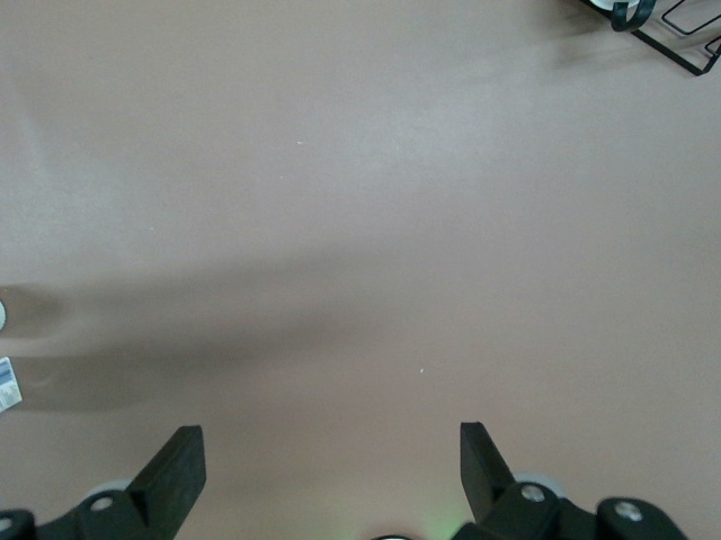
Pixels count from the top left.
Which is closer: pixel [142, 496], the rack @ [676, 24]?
pixel [142, 496]
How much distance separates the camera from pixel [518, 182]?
23.6 inches
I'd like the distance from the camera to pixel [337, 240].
24.3 inches
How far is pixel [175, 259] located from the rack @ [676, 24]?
29.1 inches
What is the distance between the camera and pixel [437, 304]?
25.0 inches
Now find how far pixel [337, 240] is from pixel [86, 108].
15.0 inches
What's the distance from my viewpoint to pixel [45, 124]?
23.1 inches
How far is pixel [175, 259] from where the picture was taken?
24.6 inches
